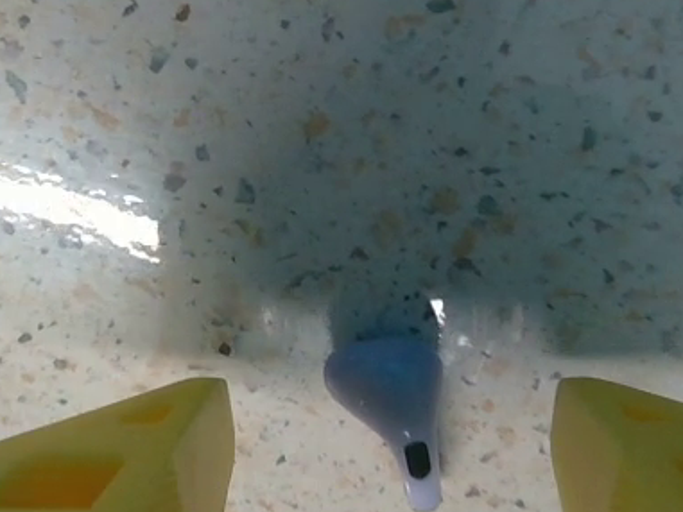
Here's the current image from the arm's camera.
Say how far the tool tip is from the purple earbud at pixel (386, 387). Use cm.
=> 0.3
